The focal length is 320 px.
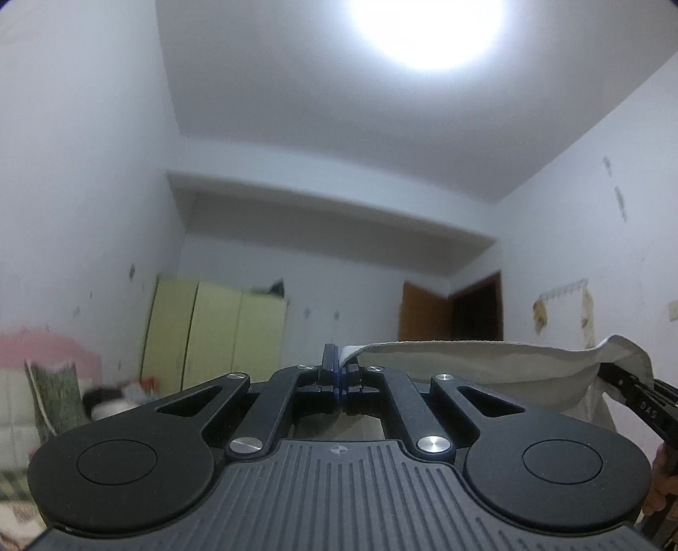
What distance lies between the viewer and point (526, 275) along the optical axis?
1926 mm

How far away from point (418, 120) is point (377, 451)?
2.00 meters

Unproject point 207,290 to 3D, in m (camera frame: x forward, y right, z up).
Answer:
(2.086, -0.931, -0.086)

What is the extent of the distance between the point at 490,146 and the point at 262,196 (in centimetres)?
161.7

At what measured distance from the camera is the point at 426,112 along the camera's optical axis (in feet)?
5.41

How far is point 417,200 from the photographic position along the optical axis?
2.23 metres

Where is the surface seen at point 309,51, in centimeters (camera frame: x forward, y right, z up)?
(134.4, -15.6, 118.5)

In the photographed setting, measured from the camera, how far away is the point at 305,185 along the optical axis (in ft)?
6.81

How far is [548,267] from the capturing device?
1.71 m

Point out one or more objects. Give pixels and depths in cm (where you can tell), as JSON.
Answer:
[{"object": "pale cream garment", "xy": [487, 366]}, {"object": "open brown door", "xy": [425, 315], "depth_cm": 259.7}, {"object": "pink headboard", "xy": [46, 352]}]

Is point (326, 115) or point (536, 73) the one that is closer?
point (536, 73)

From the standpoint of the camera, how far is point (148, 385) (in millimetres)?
1765

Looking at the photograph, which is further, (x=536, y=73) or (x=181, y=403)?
(x=536, y=73)

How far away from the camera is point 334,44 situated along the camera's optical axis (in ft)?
4.24

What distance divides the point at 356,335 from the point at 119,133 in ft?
7.48

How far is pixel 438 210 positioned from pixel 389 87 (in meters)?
1.02

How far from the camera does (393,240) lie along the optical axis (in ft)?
9.61

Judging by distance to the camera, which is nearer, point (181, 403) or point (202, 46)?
point (181, 403)
